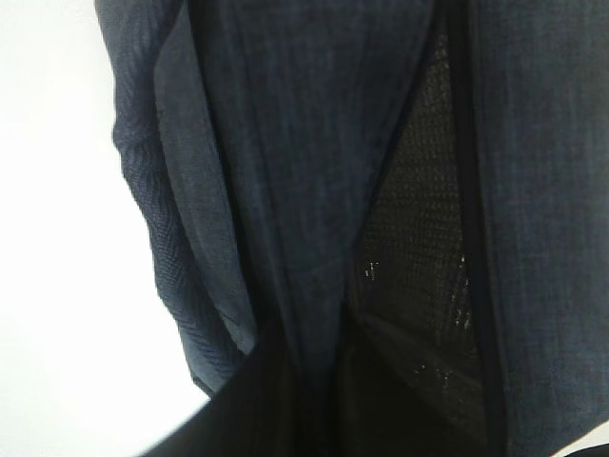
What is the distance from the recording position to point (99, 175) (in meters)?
0.268

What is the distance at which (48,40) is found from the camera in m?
0.258

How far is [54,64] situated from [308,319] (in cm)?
24.1

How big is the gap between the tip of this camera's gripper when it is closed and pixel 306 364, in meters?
0.030

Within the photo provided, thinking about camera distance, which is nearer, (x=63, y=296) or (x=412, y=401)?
(x=412, y=401)

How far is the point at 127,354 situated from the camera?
286 mm

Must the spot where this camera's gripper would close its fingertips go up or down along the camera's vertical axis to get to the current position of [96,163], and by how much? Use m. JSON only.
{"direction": "up", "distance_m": 0.063}

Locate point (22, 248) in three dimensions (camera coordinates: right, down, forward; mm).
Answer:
(-168, 21, 281)

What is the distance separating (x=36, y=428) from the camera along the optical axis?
0.984 feet

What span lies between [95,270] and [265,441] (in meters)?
0.245

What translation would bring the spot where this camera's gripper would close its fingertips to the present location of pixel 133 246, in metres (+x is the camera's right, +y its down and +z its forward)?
(-0.102, -0.016, 0.154)

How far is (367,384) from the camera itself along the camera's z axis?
80 mm

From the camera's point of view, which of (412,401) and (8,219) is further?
(8,219)

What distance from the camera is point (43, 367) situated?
29.2 cm

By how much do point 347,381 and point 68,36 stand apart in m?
0.254

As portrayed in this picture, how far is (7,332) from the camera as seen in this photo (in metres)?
0.291

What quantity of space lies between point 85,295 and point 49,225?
0.152ft

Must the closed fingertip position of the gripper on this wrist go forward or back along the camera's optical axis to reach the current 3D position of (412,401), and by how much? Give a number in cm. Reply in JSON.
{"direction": "back", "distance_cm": 4.4}

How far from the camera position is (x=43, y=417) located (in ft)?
0.978

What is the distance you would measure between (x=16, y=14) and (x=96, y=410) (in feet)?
0.773

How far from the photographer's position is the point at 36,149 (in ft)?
0.884

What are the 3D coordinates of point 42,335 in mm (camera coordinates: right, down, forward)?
(-160, 75, 289)

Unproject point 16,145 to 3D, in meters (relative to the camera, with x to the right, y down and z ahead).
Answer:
(-0.165, -0.039, 0.270)
